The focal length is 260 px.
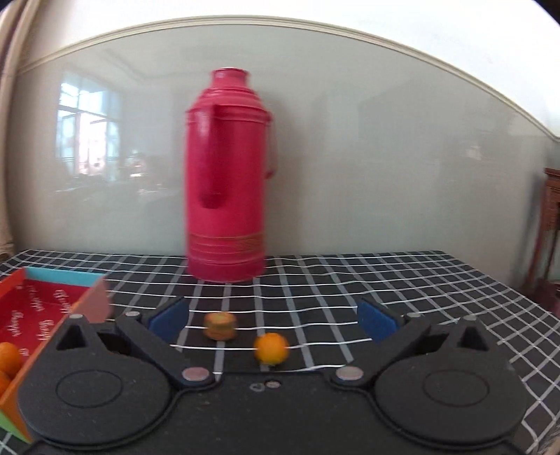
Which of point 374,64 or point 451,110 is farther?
point 451,110

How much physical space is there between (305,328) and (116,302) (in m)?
0.267

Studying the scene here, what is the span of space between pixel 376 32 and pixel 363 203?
450 mm

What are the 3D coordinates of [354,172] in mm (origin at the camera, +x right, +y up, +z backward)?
(177, 142, -537)

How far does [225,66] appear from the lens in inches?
17.81

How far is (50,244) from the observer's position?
487mm

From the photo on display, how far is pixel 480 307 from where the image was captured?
0.315 metres

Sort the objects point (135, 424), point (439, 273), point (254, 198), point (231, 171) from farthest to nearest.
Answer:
point (439, 273) → point (254, 198) → point (231, 171) → point (135, 424)

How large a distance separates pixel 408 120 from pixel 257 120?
392mm

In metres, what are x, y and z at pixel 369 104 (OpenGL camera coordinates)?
(0.217, 0.301, -0.502)

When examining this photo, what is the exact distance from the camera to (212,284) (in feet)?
1.316

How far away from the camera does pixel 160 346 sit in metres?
0.066

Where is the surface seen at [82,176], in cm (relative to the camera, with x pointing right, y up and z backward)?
(-43.7, 14.0, -46.8)

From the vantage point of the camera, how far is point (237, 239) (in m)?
0.404

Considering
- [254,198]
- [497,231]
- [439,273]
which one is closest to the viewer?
[254,198]

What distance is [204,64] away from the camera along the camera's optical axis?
446 mm

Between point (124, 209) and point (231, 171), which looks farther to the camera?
point (124, 209)

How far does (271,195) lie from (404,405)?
0.504 meters

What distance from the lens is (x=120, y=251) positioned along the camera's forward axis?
513 mm

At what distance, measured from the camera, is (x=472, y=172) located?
572mm

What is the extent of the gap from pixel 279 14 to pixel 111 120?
44.9 centimetres

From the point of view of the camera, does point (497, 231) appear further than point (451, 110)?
Yes

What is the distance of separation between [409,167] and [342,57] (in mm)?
303
